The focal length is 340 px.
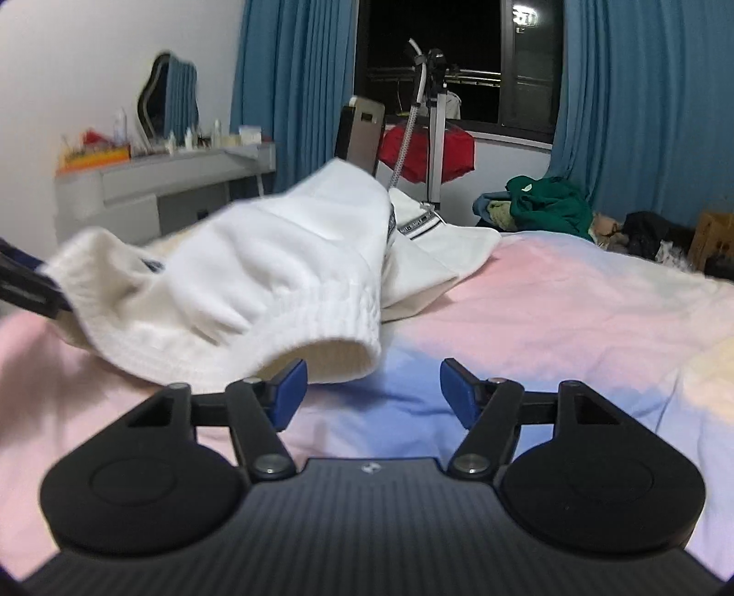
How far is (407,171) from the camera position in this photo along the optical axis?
1.384m

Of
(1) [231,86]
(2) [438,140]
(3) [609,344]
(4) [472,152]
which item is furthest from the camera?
(1) [231,86]

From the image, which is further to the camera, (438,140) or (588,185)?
(588,185)

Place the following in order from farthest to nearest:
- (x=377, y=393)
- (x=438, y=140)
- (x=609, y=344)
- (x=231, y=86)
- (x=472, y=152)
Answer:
(x=231, y=86)
(x=472, y=152)
(x=438, y=140)
(x=609, y=344)
(x=377, y=393)

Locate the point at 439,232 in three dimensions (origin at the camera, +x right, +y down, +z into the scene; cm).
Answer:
(11.1, -8.9, 55.2)

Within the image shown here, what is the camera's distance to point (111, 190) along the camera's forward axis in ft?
3.106

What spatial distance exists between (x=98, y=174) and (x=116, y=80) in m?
0.669

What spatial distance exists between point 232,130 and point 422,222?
1.926m

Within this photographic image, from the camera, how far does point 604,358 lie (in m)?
0.304

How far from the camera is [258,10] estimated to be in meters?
1.565

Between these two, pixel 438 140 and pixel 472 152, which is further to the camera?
pixel 472 152

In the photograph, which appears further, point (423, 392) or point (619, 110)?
point (619, 110)

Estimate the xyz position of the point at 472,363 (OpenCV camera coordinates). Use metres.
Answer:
(0.094, 0.072, 0.305)

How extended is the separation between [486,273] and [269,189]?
1.833 meters

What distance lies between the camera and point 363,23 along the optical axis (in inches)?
64.46

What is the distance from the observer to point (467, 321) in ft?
1.228

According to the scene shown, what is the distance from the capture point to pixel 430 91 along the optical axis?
1109 millimetres

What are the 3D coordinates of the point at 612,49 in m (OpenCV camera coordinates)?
(1.205, -1.190, 1.064)

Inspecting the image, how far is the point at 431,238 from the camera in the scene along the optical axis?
0.544 meters

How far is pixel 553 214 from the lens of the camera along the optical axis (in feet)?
3.992

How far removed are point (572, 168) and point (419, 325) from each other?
5.085ft

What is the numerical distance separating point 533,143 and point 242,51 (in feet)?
6.102

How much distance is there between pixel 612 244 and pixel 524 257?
101.3 cm
